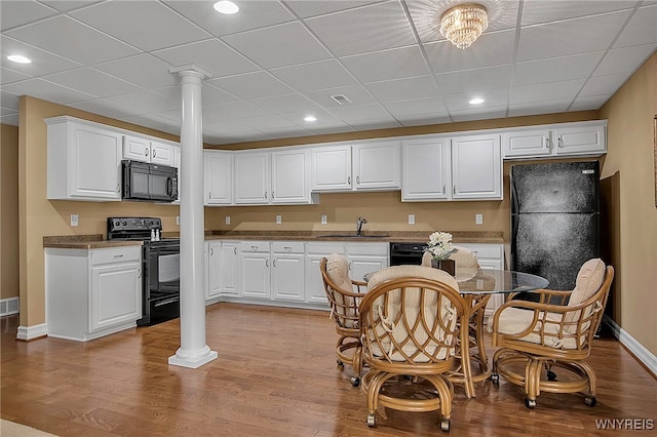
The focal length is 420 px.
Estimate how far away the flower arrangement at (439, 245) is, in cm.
288.1
